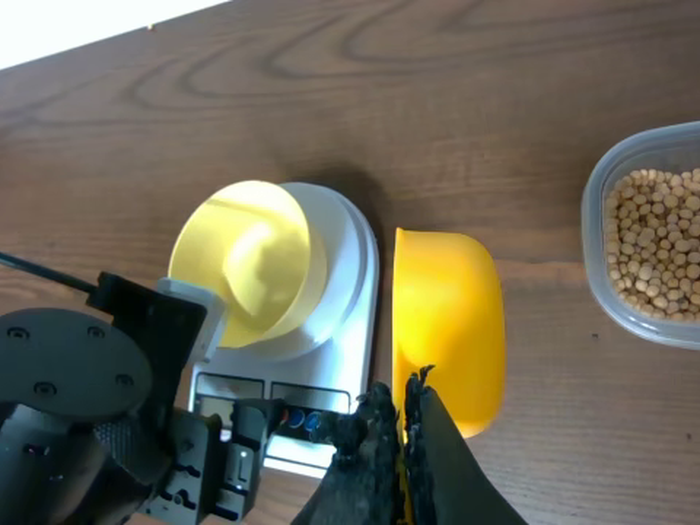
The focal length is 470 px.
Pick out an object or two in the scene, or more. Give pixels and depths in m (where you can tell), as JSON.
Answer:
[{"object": "pale-yellow bowl", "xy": [253, 263], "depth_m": 0.380}, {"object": "bright yellow scoop", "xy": [448, 324], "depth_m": 0.108}, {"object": "white scale", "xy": [350, 254], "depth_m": 0.348}, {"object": "clear tub", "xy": [610, 298]}]

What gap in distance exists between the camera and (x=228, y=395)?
382 mm

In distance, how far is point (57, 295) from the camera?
1.759 ft

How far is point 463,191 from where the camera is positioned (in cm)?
36.3

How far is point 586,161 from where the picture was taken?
32.8cm

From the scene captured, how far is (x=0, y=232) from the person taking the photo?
2.030 ft

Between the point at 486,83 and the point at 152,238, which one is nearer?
the point at 486,83

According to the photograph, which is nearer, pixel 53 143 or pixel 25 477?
pixel 25 477

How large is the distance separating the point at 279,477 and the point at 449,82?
0.348 m

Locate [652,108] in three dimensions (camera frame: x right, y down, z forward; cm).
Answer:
(21.6, -11.0, 31.8)

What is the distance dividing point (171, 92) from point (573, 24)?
0.426m

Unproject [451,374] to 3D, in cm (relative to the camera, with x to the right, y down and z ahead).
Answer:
(2.3, 2.5, 10.4)

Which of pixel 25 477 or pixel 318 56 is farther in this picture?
pixel 318 56

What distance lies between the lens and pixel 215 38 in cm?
54.5

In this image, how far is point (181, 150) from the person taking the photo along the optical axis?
517 millimetres

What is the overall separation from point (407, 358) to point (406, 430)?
32 mm

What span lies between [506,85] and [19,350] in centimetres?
35.9

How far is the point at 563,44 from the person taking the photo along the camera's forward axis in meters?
0.361
